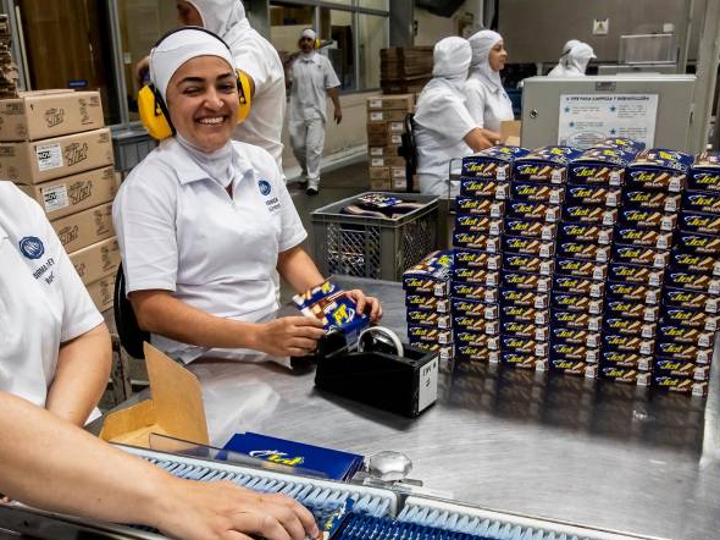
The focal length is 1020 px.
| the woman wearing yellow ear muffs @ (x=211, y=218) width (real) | 0.36 m |
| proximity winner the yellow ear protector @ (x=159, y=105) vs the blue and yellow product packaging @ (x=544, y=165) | The blue and yellow product packaging |
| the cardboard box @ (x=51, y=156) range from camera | 3.55 m |
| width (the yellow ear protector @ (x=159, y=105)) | 0.21 m |
